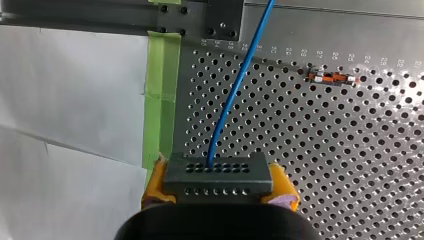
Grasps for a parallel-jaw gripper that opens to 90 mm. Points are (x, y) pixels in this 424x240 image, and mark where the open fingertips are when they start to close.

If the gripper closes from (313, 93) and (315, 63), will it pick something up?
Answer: Yes

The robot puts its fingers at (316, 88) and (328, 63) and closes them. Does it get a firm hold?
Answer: Yes

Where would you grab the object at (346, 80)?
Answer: [[322, 66], [322, 91]]

